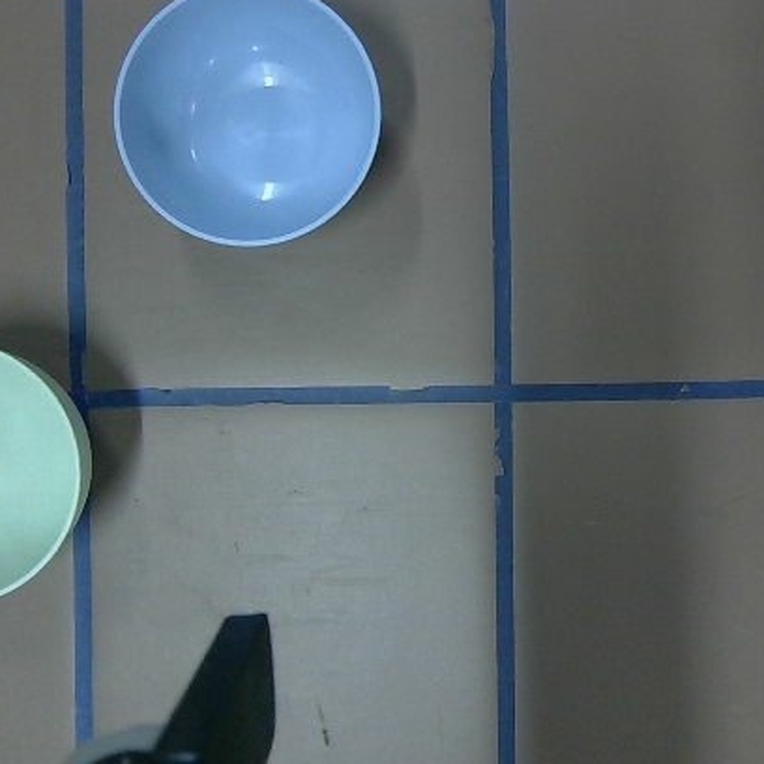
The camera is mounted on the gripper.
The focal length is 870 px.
Q1. In the eye-in-hand camera, how far vertically is the blue bowl at <248, 90> from the gripper's approach line?
A1. 5.8 inches up

Q2. how far ahead of the gripper tips is the blue bowl at <248, 90> along its axis
A2. 13.5 inches

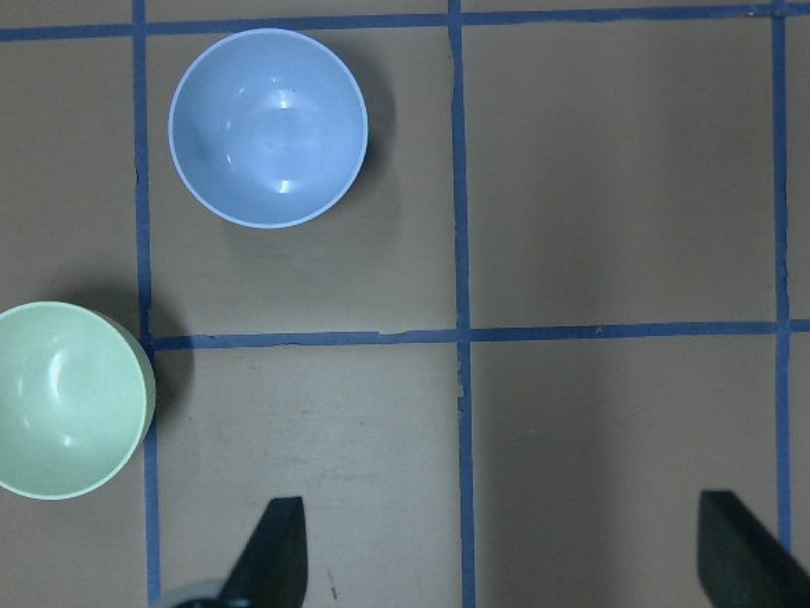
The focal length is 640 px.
Q3. In the eye-in-hand camera, how far vertically is the blue bowl at <266, 125> from the gripper's approach line?
A3. 5.3 inches up

Q4. how far ahead of the gripper tips is the green bowl at <75, 372> along its axis
A4. 12.6 inches

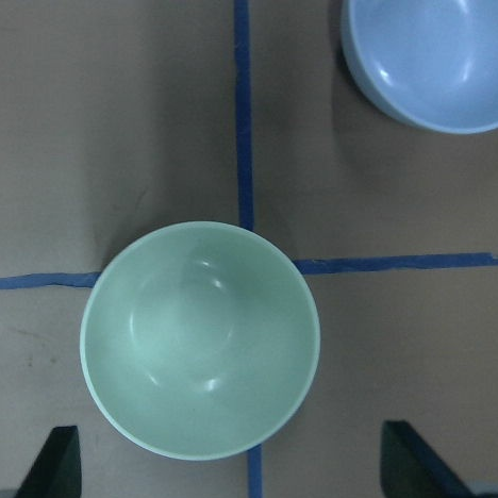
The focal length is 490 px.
Q5. In the eye-in-hand camera, how far vertically is the blue bowl at <440, 64> from the gripper's approach line?
A5. 6.5 inches up

Q6. how far ahead of the gripper tips is the blue bowl at <440, 64> along its axis
A6. 7.3 inches

